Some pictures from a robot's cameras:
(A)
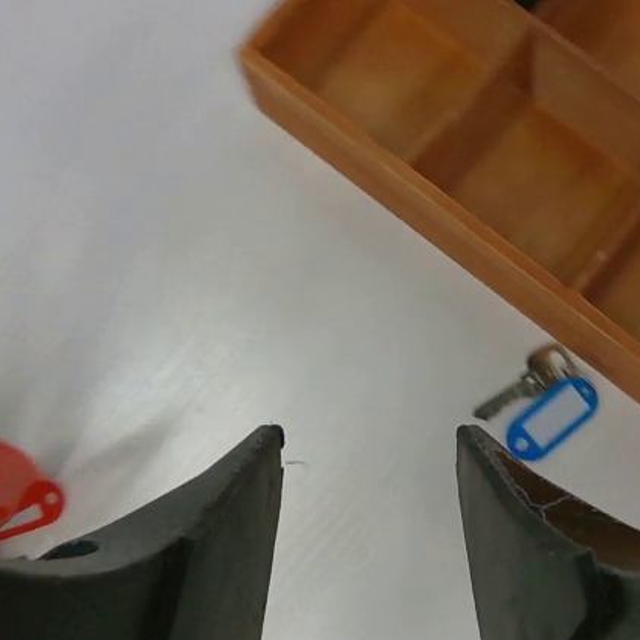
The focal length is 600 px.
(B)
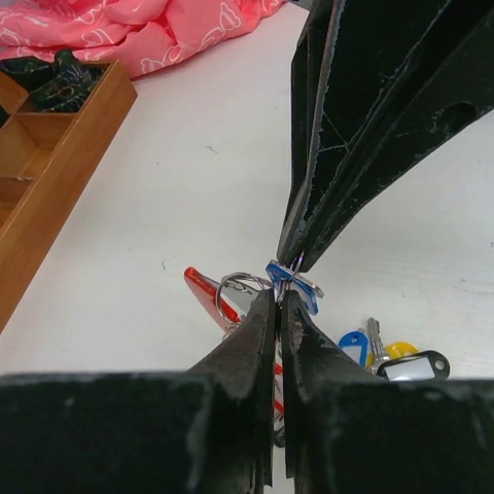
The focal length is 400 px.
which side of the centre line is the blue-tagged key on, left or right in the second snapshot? right
